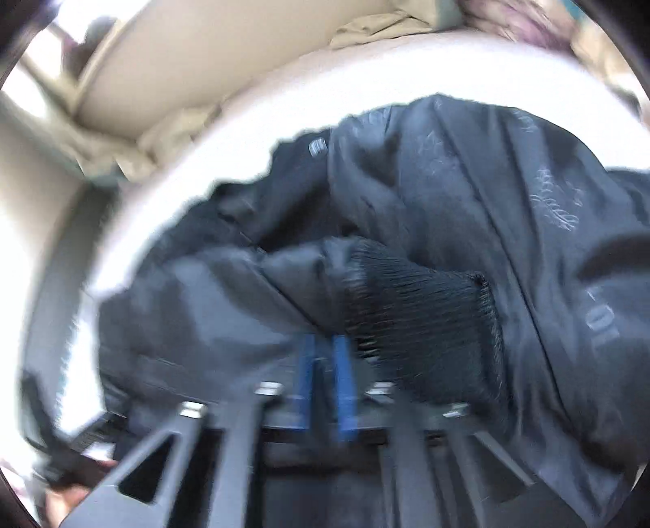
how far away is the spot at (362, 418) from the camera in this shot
around 6.6 centimetres
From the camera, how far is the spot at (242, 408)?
around 6.7 centimetres
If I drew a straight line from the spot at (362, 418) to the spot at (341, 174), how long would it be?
around 13.1 centimetres
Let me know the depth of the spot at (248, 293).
around 12.8 centimetres
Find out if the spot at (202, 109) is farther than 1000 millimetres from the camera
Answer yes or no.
no
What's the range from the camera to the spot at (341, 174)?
around 14.4 centimetres
